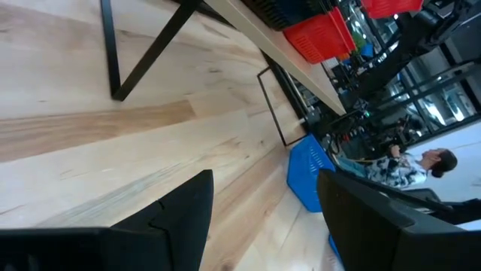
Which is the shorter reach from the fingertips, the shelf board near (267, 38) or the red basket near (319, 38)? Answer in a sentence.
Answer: Between the shelf board near (267, 38) and the red basket near (319, 38), the end effector is closest to the shelf board.
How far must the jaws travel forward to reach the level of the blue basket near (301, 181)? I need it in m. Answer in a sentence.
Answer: Along the gripper's pointing direction, the blue basket near (301, 181) lies ahead of the fingertips by 0.319 m.
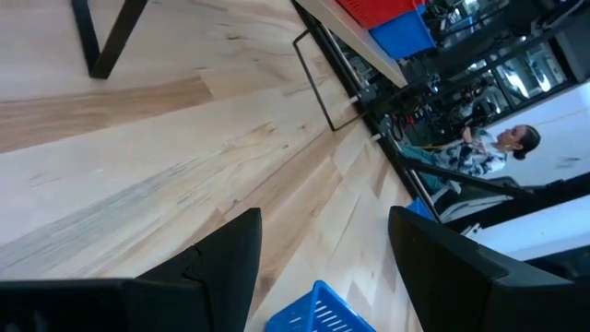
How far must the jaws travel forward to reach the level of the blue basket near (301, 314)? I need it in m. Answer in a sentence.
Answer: Along the gripper's pointing direction, the blue basket near (301, 314) lies ahead of the fingertips by 0.067 m.
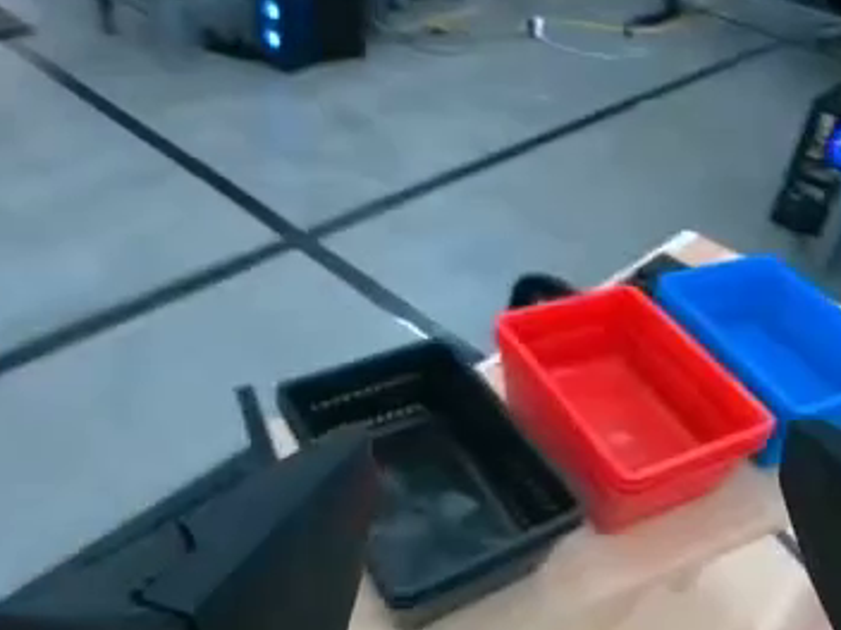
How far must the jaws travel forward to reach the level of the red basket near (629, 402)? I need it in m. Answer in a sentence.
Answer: Along the gripper's pointing direction, the red basket near (629, 402) lies ahead of the fingertips by 0.397 m.
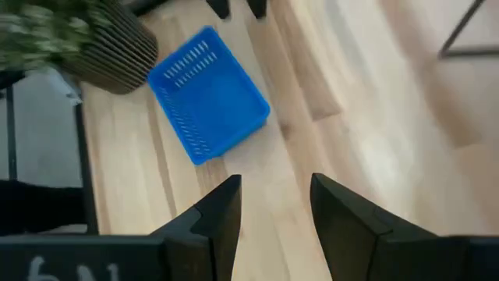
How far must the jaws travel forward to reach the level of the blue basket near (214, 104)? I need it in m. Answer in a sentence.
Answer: Along the gripper's pointing direction, the blue basket near (214, 104) lies ahead of the fingertips by 0.290 m.
